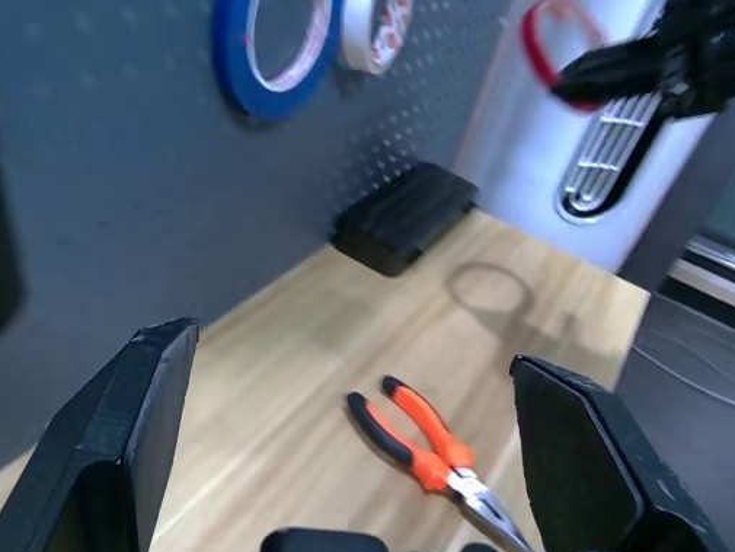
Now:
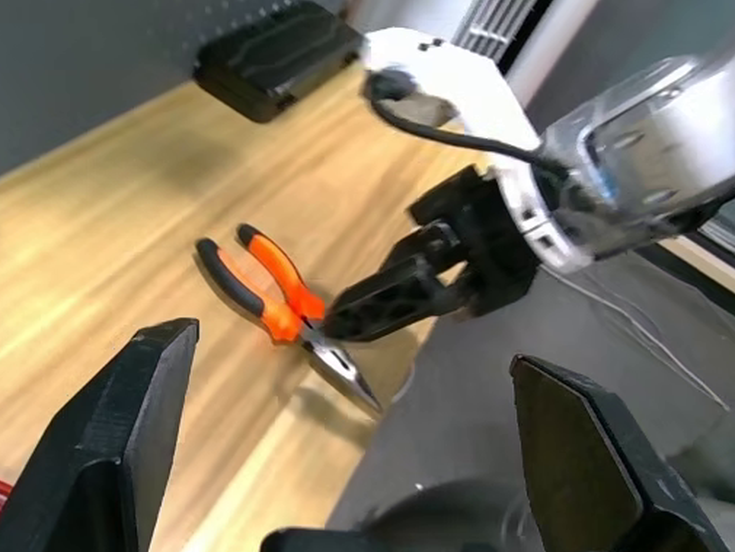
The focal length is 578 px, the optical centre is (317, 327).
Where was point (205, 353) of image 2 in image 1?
[362, 504]
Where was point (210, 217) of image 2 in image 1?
[355, 372]
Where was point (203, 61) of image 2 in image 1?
[339, 229]
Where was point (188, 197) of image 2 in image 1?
[334, 353]
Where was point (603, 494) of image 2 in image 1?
on the gripper
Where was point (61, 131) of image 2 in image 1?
[227, 304]
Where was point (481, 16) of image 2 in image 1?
[588, 150]
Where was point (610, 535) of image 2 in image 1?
on the gripper
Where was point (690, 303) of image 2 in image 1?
out of view
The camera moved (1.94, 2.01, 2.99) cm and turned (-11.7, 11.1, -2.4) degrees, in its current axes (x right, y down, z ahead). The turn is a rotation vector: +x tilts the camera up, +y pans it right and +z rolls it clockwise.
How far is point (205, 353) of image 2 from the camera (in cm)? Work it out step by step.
Same point in image 1: (362, 504)
Lens distortion: small
Without the rotation = (362, 504) rotated by (11.7, -11.1, 2.4) degrees = (245, 380)
Parallax in x = 245 - 205 = 40 px
Pixels from centre = 245 - 317 = -72 px
Depth = (focal length · move right - pixels from centre · move ahead) / parallax = (578 · 1.94 - (-72) · 2.99) / 40 = (1121.32 - (-215.28)) / 40 = 1336.6 / 40 = 33.4 cm
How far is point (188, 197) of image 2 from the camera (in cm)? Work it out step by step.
Same point in image 1: (334, 353)
Lens distortion: small
Without the rotation = (334, 353) rotated by (11.7, -11.1, 2.4) degrees = (222, 232)
Parallax in y = 232 - 197 = 35 px
Pixels from centre = 232 - 327 = -95 px
Depth = (focal length · move down - pixels from centre · move ahead) / parallax = (578 · 2.01 - (-95) · 2.99) / 35 = (1161.78 - (-284.05)) / 35 = 1445.83 / 35 = 41.3 cm
